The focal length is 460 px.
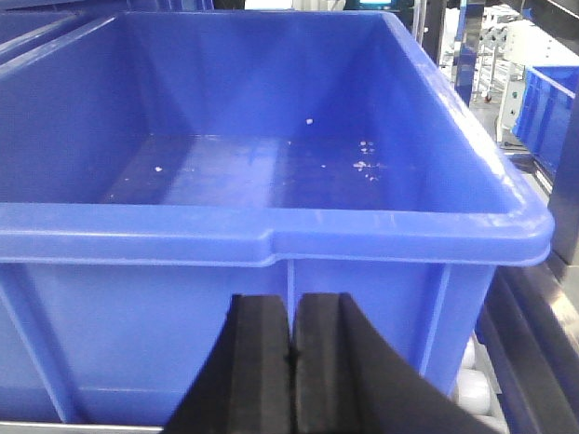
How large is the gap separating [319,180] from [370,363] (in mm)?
477

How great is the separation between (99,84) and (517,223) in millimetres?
467

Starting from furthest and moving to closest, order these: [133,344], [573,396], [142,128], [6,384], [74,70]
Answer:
[142,128] → [74,70] → [573,396] → [6,384] → [133,344]

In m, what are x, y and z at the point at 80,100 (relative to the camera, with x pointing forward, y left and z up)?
(0.470, 0.213, 0.120)

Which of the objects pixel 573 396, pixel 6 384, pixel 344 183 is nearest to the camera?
pixel 6 384

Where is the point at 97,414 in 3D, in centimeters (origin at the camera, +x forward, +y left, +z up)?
(28.1, 11.4, -11.8)

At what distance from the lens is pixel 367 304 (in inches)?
8.76

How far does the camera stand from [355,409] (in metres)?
0.075

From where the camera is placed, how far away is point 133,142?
1.974 feet

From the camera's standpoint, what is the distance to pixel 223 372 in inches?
3.30

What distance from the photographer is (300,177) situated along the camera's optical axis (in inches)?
21.97

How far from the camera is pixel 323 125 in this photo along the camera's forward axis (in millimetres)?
638

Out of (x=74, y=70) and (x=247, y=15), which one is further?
(x=247, y=15)

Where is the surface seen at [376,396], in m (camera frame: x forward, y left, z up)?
(0.073, -0.014, -0.028)

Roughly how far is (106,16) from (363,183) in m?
0.372

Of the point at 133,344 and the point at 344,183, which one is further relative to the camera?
the point at 344,183

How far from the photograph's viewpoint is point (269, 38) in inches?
22.89

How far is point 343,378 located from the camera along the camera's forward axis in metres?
0.083

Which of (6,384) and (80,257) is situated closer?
(80,257)

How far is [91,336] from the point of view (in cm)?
24.1

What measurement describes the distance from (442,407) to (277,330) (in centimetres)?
3.5

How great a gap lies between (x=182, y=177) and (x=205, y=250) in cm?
39.1

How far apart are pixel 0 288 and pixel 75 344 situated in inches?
2.00
